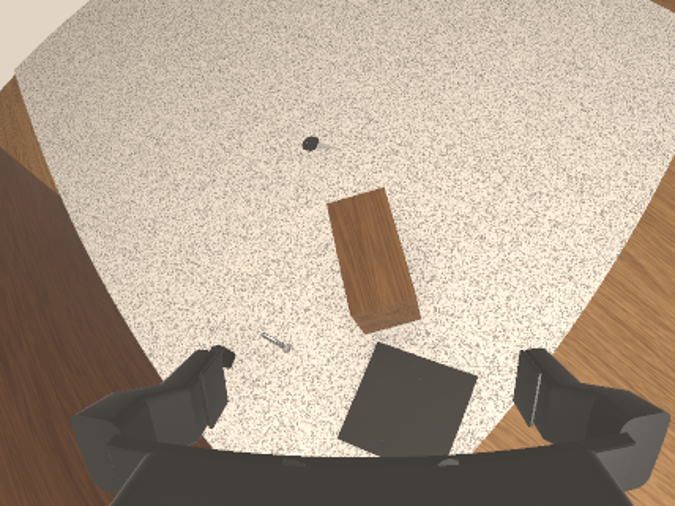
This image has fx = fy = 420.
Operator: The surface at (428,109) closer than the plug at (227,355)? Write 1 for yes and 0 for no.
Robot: 0
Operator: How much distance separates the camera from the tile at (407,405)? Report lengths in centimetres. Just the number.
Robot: 38.5
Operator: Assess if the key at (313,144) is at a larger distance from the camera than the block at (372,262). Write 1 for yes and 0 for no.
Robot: 1
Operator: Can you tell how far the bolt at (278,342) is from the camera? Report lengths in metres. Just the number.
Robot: 0.444
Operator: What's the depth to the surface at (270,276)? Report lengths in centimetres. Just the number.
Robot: 48.9
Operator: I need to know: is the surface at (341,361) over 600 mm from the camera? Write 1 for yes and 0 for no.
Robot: 0
